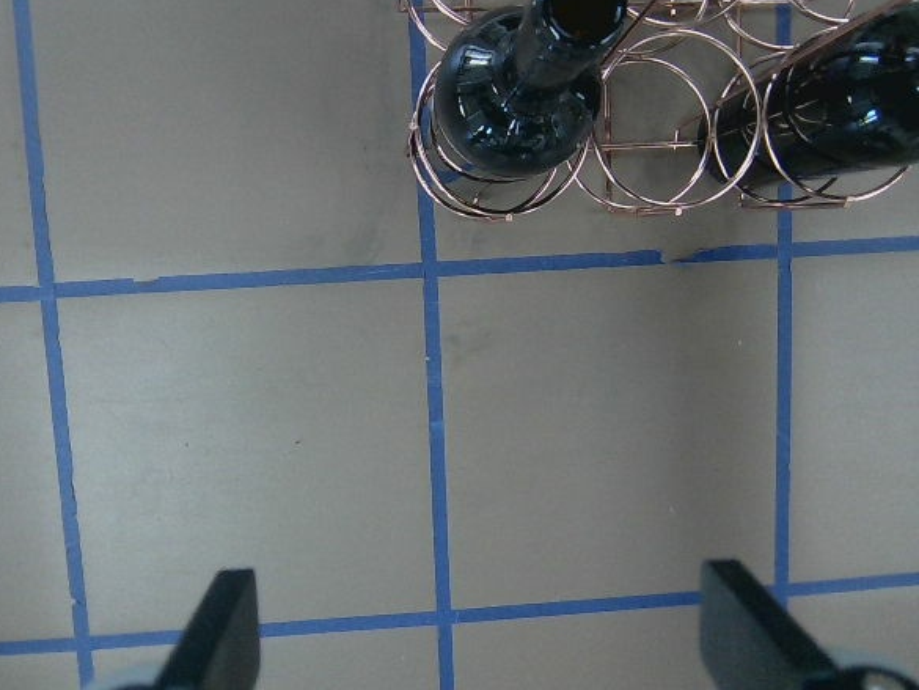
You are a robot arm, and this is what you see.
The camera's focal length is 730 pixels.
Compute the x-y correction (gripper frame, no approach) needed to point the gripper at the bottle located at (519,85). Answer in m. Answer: It's 0.025 m right and 0.133 m up in the gripper's frame.
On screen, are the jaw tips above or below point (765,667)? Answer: In the photo, the jaw tips are above point (765,667).
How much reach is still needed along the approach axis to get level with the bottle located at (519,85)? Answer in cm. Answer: About 12.6 cm along the axis.
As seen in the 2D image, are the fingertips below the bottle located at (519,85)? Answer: Yes.
